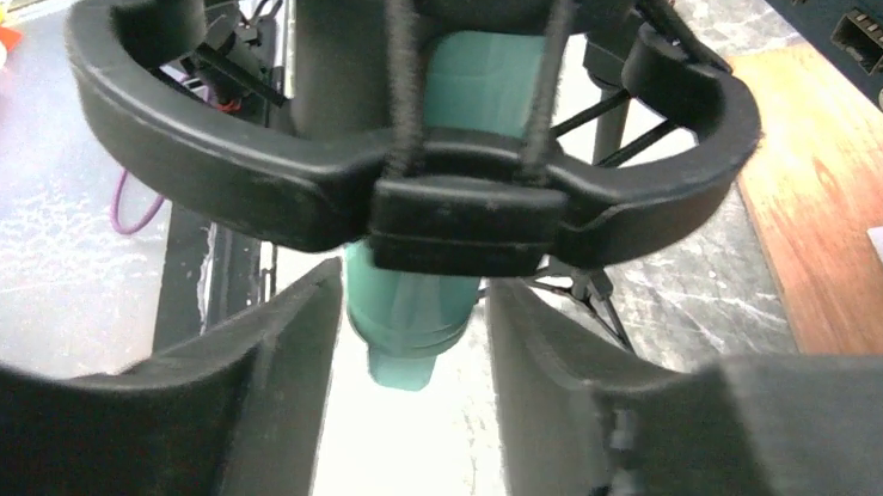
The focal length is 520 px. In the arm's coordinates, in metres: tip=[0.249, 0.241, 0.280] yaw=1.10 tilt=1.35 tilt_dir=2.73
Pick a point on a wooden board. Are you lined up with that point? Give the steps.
Wooden board: pixel (835, 173)
Spot straight below the gripper: (516, 393)
Gap right in the picture ~ 0.247 m
Gap up in the picture ~ 0.145 m
Picture right, in the arm's axes = (cos(yaw), sin(yaw)) = (cos(1.10), sin(1.10)) = (0.454, 0.891)
Picture up, in the arm's axes = (-sin(yaw), cos(yaw)) = (-0.891, 0.454)
Move = gap right * picture right + gap up * picture up = 0.247 * (0.454, 0.891) + 0.145 * (-0.891, 0.454) = (-0.017, 0.286) m
Target = tip + move = (0.249, 0.241) + (-0.017, 0.286) = (0.232, 0.527) m
Distance to move = sqrt((-0.017)**2 + 0.286**2) = 0.287 m
Lined up (within 0.02 m)? 0.287 >= 0.02, so no
